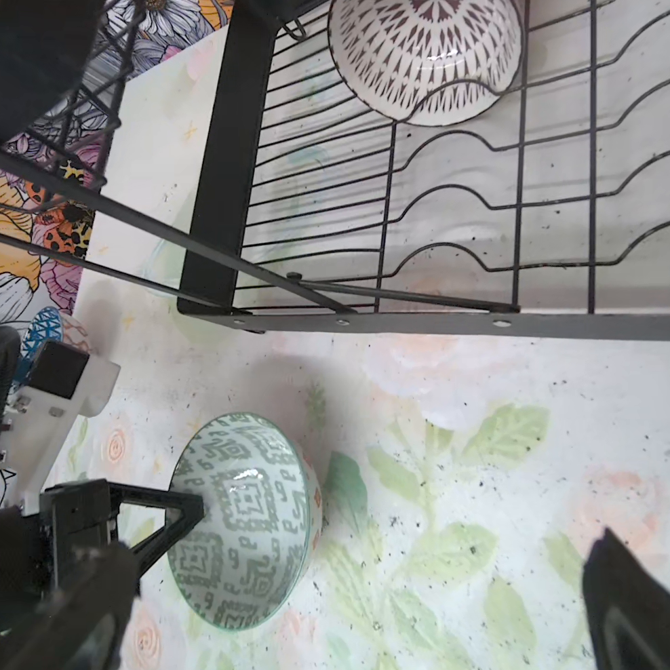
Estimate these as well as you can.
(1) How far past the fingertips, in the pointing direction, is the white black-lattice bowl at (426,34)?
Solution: 28.3 centimeters from the fingertips.
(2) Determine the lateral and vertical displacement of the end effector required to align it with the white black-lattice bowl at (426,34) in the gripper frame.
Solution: Move the gripper 5.0 centimeters right and 10.2 centimeters up.
